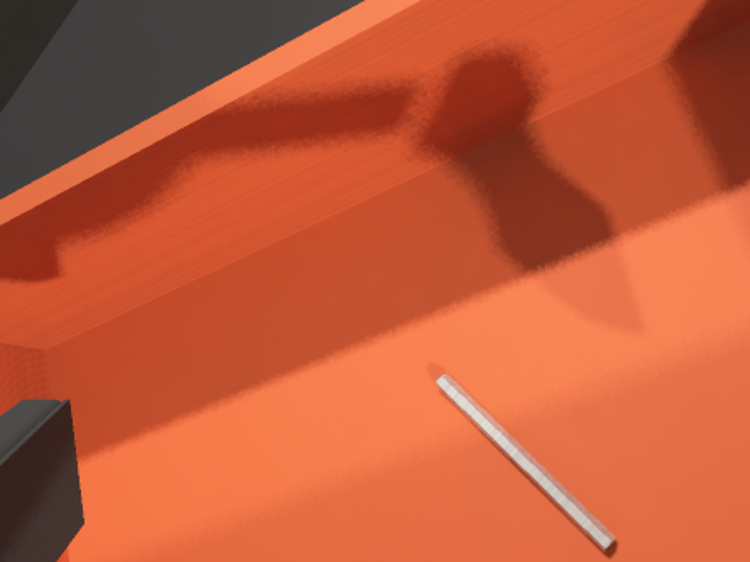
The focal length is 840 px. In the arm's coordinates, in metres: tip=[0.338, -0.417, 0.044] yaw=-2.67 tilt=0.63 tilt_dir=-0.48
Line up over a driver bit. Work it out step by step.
Driver bit: pixel (527, 463)
Where the gripper would land if it went straight down: (532, 461)
Error right in the picture ≈ -0.001 m
Error up in the picture ≈ 0.000 m
Picture right, in the arm's axes = (cos(yaw), sin(yaw)) = (cos(-2.67), sin(-2.67)) = (-0.891, -0.454)
Picture up, in the arm's axes = (-sin(yaw), cos(yaw)) = (0.454, -0.891)
Move = error right × picture right + error up × picture up = -0.001 × (-0.891, -0.454) + 0.000 × (0.454, -0.891) = (0.001, 0.000) m
Goal = tip + move = (0.338, -0.417) + (0.001, 0.000) = (0.339, -0.417) m
Distance to move = √(0.001² + 0.000²) = 0.001 m
Lined up before moving (within 0.02 m)? 0.001 < 0.02, so yes
